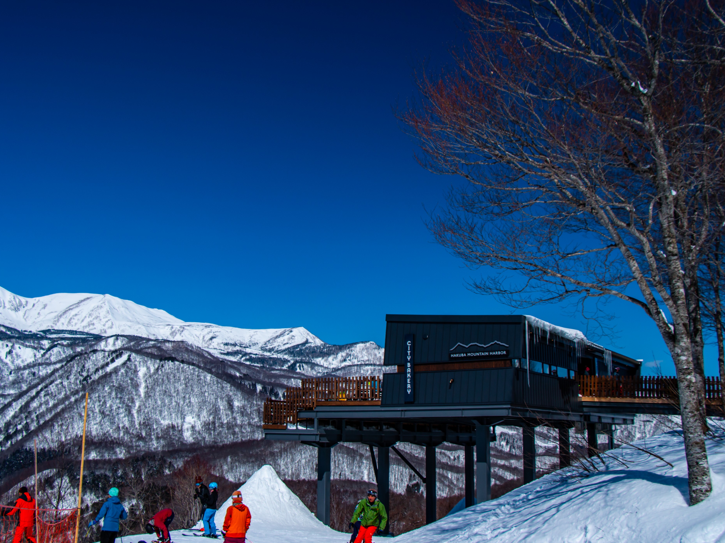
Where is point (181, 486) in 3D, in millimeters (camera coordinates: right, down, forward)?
(-17590, 20901, 62108)

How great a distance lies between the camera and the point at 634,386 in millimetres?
26504

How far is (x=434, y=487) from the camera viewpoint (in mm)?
31848

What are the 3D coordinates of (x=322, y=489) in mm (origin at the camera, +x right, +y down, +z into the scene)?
(-1708, 9357, 27512)

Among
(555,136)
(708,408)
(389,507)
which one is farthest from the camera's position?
(389,507)

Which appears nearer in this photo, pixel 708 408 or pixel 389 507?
pixel 708 408

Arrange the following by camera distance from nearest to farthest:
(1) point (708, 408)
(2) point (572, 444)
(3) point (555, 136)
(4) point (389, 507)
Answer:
1. (3) point (555, 136)
2. (2) point (572, 444)
3. (1) point (708, 408)
4. (4) point (389, 507)

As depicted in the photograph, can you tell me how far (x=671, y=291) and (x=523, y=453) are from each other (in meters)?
15.3

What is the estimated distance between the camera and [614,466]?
1340 centimetres

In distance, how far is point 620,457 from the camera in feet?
48.9

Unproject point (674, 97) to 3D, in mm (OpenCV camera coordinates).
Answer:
(5579, -3113, 11644)

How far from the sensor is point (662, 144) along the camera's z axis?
1086 centimetres

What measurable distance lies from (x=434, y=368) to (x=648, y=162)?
1360cm

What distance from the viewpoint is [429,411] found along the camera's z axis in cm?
2335

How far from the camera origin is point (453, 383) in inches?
915

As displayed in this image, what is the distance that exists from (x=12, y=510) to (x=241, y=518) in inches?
214

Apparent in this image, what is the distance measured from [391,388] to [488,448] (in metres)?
4.08

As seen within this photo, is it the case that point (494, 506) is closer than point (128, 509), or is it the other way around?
point (494, 506)

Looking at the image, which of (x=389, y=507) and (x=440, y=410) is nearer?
(x=440, y=410)

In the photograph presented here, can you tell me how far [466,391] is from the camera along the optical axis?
22.9 meters

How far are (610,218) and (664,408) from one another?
17.1 metres

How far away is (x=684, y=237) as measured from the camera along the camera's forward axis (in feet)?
37.9

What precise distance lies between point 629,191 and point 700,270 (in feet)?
24.1
